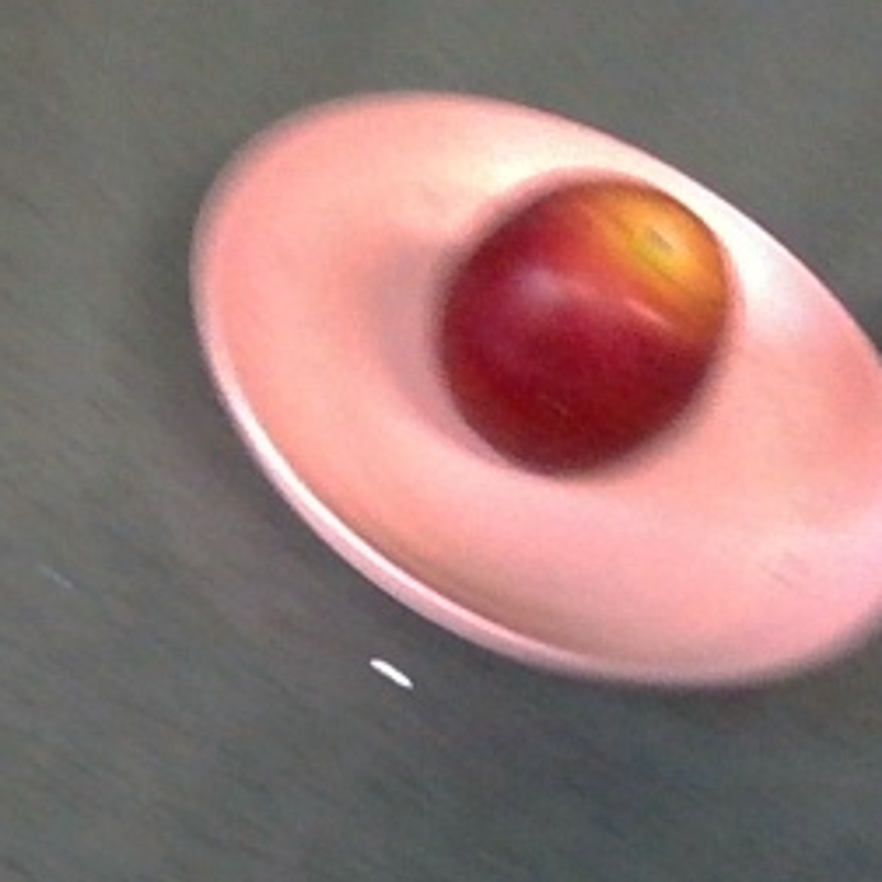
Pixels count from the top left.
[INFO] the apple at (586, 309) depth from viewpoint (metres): 0.356
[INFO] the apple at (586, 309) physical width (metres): 0.082
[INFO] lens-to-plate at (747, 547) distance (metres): 0.404
